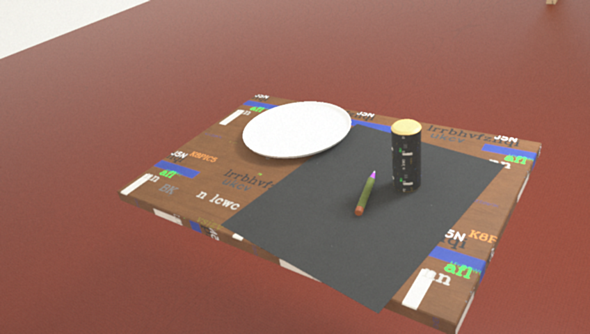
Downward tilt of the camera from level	33 degrees
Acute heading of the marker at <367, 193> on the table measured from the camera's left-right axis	69 degrees
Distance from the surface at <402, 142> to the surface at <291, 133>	37cm
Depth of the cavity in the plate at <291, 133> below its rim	2cm
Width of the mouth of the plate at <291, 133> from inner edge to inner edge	26cm
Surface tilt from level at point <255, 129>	18 degrees
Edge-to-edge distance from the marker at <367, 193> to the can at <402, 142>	4cm
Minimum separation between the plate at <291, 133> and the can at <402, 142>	18cm
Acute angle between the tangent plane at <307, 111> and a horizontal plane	13 degrees
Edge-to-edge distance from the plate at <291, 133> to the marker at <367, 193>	13cm
